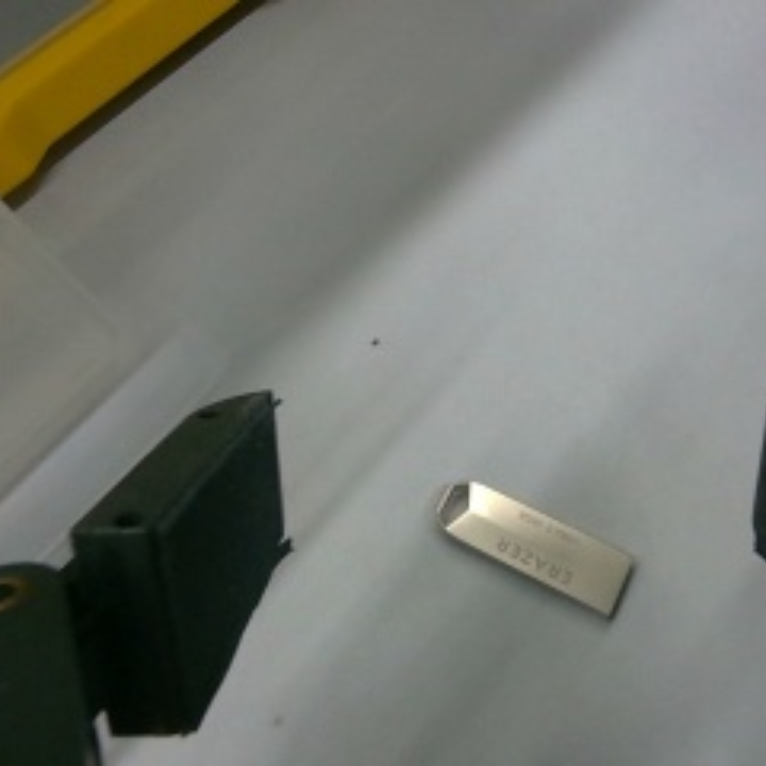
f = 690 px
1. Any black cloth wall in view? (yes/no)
no
2. Locate a silver USB stick with one point.
(534,547)
